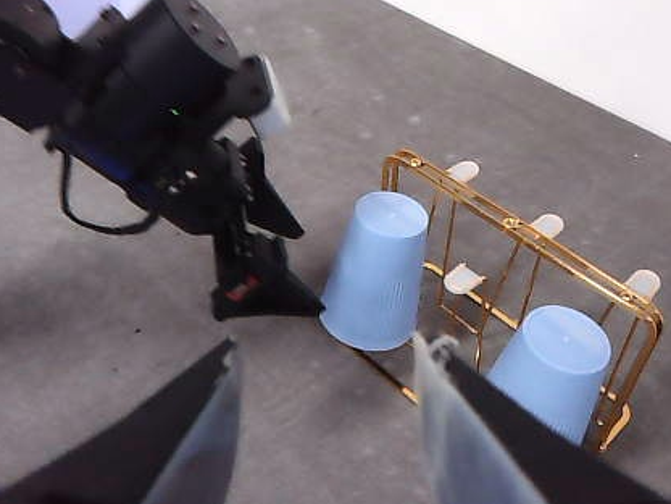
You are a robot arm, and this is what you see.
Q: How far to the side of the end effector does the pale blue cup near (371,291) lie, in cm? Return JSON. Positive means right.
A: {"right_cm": 2.3}
